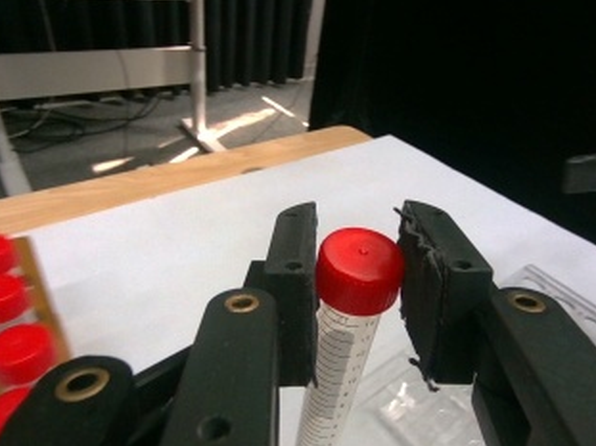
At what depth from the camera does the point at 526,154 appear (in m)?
1.053

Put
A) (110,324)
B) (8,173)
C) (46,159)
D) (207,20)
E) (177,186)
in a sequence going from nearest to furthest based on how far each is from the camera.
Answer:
(110,324) → (177,186) → (8,173) → (46,159) → (207,20)

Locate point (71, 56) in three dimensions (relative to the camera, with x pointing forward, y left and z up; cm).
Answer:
(152.0, 80.3, 59.4)

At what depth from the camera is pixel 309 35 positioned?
2.625m

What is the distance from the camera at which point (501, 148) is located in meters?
1.113

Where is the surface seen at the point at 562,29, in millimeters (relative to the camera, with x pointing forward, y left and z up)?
(905, -599, 439)

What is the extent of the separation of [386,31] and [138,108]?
1.312 meters

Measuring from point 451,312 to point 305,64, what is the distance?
279.7 centimetres

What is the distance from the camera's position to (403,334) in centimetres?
34.5

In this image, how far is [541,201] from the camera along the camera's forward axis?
104.1 centimetres

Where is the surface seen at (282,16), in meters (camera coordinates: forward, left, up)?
(2.372, 0.084, 1.179)

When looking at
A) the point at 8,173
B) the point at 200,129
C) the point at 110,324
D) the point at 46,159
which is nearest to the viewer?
the point at 110,324

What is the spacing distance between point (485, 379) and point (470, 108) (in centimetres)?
124.9

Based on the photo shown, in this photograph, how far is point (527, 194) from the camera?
1072 millimetres

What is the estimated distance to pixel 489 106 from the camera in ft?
3.662

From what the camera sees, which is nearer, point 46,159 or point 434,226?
point 434,226

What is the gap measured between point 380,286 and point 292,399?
0.232 metres

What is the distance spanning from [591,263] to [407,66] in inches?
42.04

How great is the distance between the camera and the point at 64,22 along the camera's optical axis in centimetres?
175.7

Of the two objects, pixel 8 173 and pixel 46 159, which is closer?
pixel 8 173

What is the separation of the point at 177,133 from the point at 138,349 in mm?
1773

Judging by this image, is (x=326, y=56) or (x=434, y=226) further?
(x=326, y=56)

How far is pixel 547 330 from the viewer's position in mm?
60
